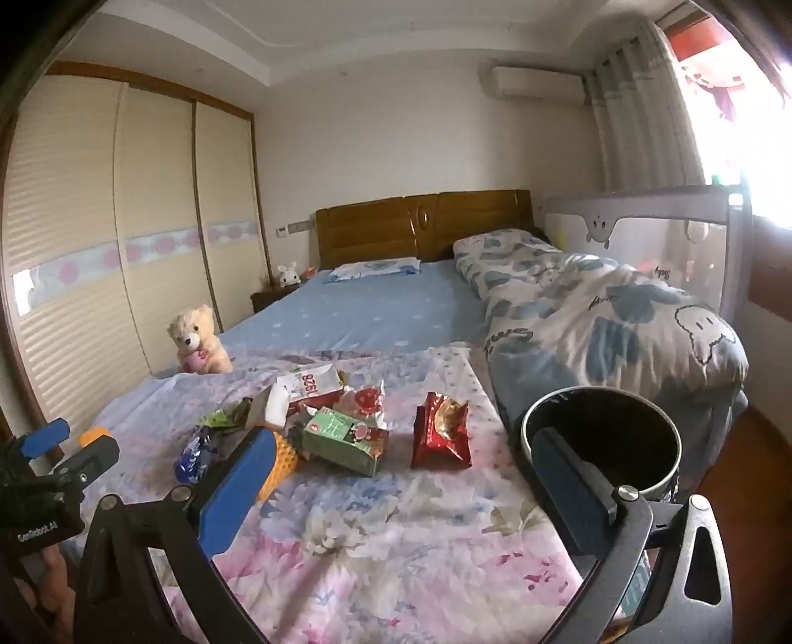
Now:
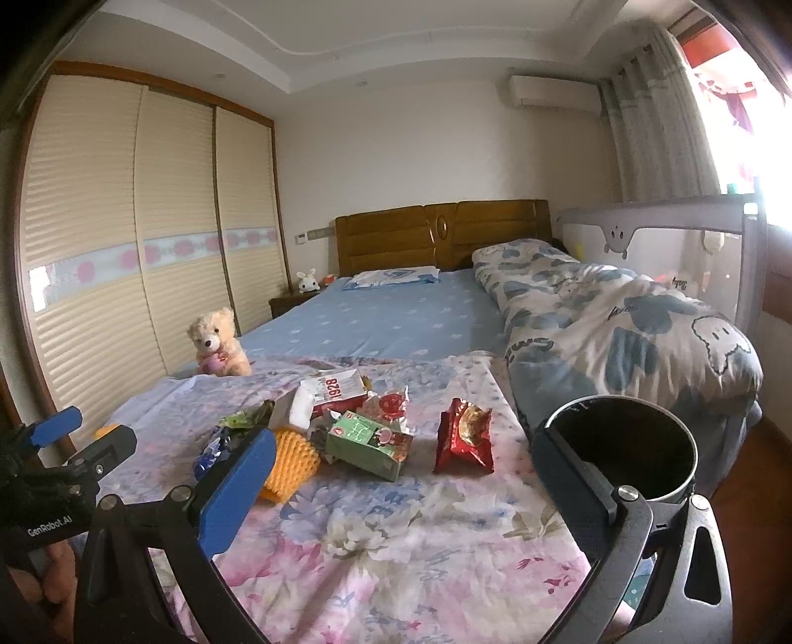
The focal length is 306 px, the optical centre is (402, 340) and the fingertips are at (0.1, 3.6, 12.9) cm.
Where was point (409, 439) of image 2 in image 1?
[385, 434]
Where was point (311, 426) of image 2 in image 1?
[287, 423]
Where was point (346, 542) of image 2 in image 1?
[324, 540]
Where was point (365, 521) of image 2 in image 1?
[343, 518]
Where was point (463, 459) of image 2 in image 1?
[440, 454]
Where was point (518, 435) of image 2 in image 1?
[497, 428]
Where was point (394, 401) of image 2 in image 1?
[370, 395]
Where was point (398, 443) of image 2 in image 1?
[375, 438]
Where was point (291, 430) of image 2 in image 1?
[268, 428]
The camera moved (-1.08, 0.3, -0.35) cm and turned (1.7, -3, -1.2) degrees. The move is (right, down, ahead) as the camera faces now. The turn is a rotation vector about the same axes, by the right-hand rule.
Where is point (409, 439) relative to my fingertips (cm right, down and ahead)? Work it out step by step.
In image 1: (385, 434)
Lens distortion: small
Corrected for the turn = (385, 434) rotated by (-1.7, 3, 1.2) degrees = (399, 444)
Shift in x = 399 − 409 = -10 px
Pixels from centre = 399 − 402 = -3 px
Depth = (focal length × move right − pixels from centre × move ahead) ÷ shift = (306 × (-1.08) − (-3) × (-0.35)) ÷ (-10) = (-330.48 − 1.05) ÷ (-10) = -331.53 ÷ (-10) = 33.2 cm
Right of the camera ≈ 0.7 cm
Down from the camera ≈ 11.2 cm
Offset = (right, down, depth) − fingertips = (0.7, 11.2, 33.2) − (0.1, 3.6, 12.9) = (0.6, 7.6, 20.3) cm
Between the fingers? no
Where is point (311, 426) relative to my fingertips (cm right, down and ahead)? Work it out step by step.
In image 1: (287, 423)
Lens distortion: small
Corrected for the turn = (287, 423) rotated by (-1.7, 3, 1.2) degrees = (302, 429)
Shift in x = 302 − 311 = -9 px, too small to triangulate
Depth by eye ≈ 32.4 cm
Right of the camera ≈ -10.3 cm
Down from the camera ≈ 9.7 cm
Offset = (right, down, depth) − fingertips = (-10.3, 9.7, 32.4) − (0.1, 3.6, 12.9) = (-10.4, 6.1, 19.5) cm
Between the fingers? no
